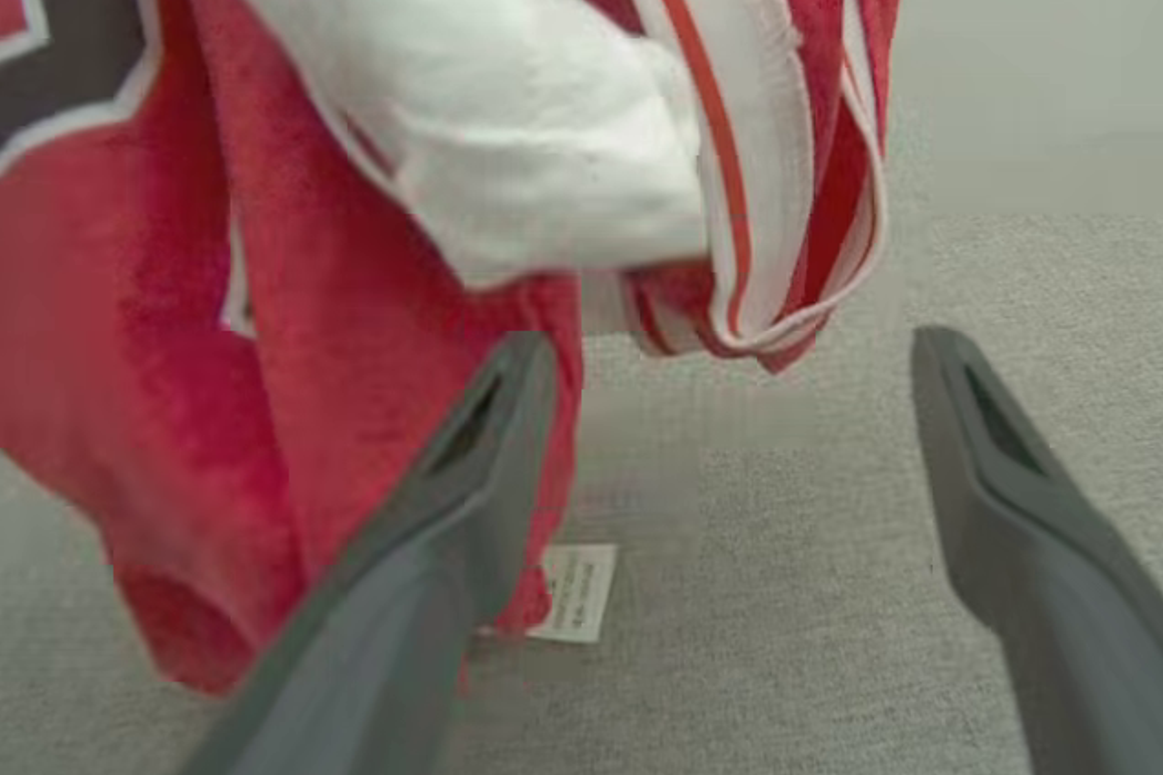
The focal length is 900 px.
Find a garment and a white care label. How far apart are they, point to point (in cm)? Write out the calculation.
Garment: at (207, 335), depth ≈ 12.7 cm
White care label: at (580, 563), depth ≈ 25.3 cm
Offset across the image ≈ 8.0 cm
Depth offset = 25.3 − 12.7 = 12.6 cm
Total distance = √(offset across the image² + depth offset²) = √(8.0² + 12.6²) = 14.9 cm
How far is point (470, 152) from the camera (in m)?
0.11
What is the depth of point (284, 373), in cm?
12.3
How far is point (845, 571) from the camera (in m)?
0.24
